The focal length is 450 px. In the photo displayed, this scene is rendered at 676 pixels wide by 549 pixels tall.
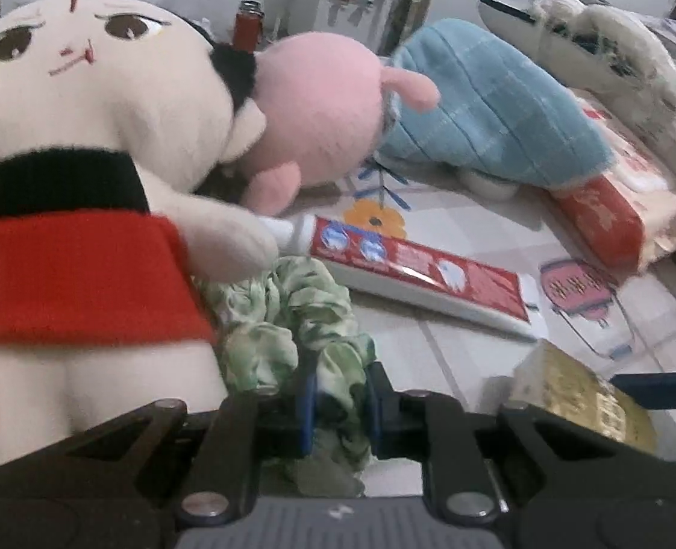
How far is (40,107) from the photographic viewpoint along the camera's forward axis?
112 mm

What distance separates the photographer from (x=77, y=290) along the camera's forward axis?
0.339 ft

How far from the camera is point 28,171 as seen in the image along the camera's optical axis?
104mm

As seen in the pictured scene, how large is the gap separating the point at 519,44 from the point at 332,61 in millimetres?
329

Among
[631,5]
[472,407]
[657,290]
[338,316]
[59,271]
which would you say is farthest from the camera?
[631,5]

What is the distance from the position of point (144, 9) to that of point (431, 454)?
17.4cm

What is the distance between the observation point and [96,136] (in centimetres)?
11.9

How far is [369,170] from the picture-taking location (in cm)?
26.2

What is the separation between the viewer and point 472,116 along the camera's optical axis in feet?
0.805

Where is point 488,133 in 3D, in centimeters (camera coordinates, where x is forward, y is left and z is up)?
(24.7, -8.9, 8.3)

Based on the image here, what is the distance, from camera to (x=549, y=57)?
368mm

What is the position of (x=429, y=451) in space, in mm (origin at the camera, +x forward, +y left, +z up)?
(76, -16, -32)

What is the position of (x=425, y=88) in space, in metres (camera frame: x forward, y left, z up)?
(0.199, -0.042, 0.088)

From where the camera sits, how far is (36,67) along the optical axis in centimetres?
11.3

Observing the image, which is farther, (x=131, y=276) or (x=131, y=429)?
(x=131, y=276)

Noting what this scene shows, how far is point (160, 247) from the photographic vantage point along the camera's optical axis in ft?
0.399

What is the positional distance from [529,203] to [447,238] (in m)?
0.082

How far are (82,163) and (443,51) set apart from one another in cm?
21.5

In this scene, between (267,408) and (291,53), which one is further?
(291,53)

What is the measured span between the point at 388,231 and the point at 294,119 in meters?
0.078

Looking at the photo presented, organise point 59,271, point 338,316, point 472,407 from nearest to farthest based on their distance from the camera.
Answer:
point 59,271 < point 338,316 < point 472,407

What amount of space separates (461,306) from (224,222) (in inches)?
4.46

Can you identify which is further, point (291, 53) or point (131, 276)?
point (291, 53)
